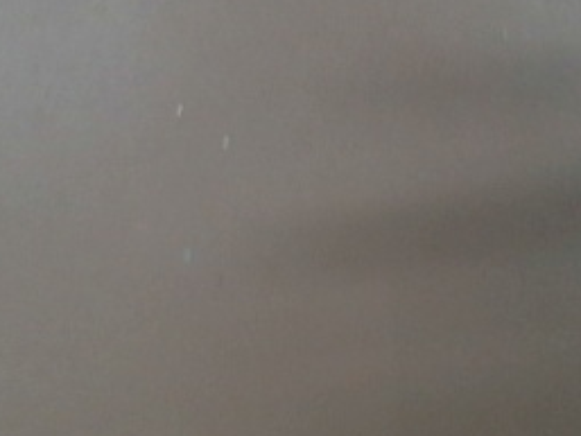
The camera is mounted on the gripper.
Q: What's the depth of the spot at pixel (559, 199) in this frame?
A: 524 mm.
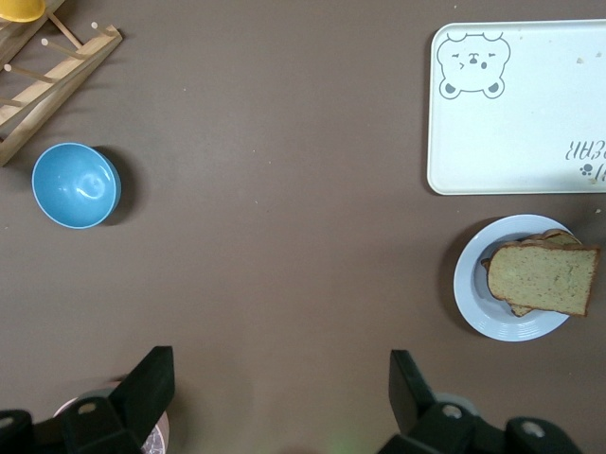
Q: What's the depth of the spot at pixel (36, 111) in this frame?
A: 582 mm.
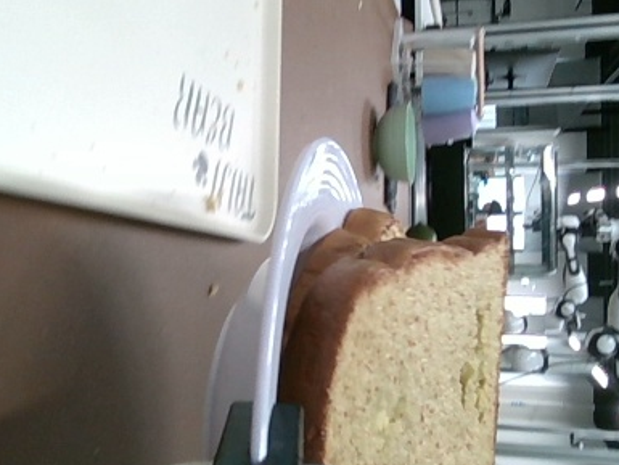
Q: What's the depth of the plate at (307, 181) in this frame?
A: 203 mm.
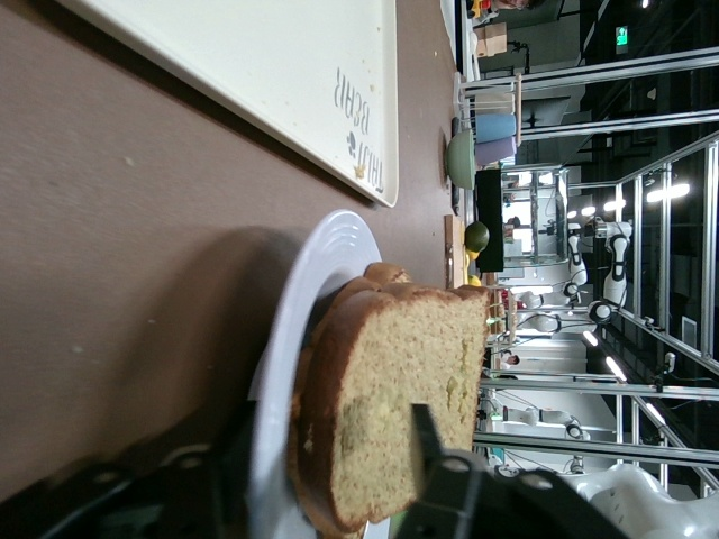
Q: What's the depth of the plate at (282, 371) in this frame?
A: 129 mm.
